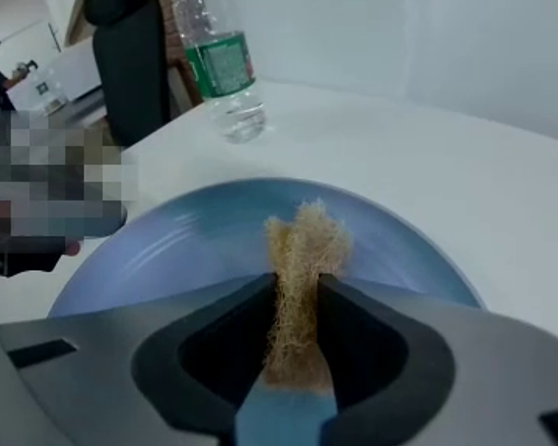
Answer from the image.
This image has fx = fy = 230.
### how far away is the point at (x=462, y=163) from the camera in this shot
17cm

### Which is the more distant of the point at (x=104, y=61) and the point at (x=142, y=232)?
the point at (x=104, y=61)

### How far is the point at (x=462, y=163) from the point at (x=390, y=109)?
12cm

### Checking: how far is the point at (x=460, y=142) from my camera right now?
18cm

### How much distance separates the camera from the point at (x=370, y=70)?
25cm

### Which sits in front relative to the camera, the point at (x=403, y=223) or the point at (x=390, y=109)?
the point at (x=403, y=223)

